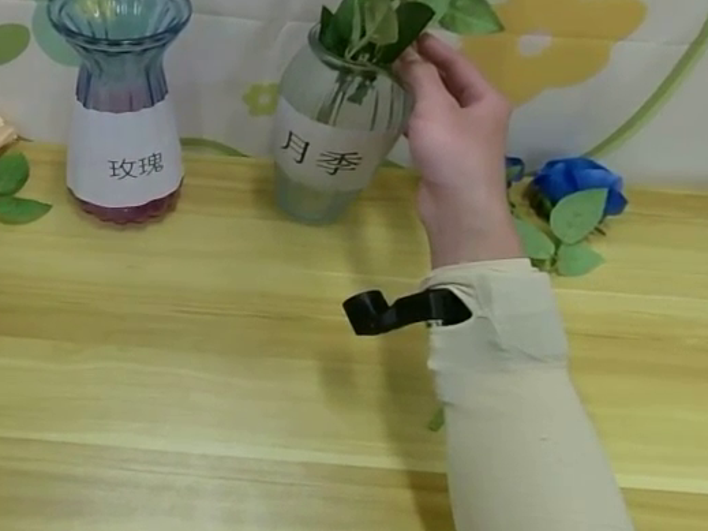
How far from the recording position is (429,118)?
1.377 feet

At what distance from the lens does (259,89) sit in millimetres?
562

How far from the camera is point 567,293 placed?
0.63 metres

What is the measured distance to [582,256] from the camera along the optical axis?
650 millimetres

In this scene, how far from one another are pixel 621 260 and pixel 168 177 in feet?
1.36

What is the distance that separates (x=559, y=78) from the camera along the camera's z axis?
60.8cm

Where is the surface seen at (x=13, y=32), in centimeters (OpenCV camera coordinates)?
(-29.1, -22.5, 48.1)

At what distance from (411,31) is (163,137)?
201 mm

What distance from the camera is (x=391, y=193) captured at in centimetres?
64.1

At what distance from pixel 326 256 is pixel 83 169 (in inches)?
9.06

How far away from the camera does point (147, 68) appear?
0.42 m

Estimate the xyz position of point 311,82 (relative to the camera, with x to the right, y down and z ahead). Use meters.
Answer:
(-0.028, -0.150, 0.463)

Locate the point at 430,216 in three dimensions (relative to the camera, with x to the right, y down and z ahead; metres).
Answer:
(0.047, -0.036, 0.434)

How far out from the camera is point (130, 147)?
1.513 ft

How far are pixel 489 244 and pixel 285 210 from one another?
8.35 inches

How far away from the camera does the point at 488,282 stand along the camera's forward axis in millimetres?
399
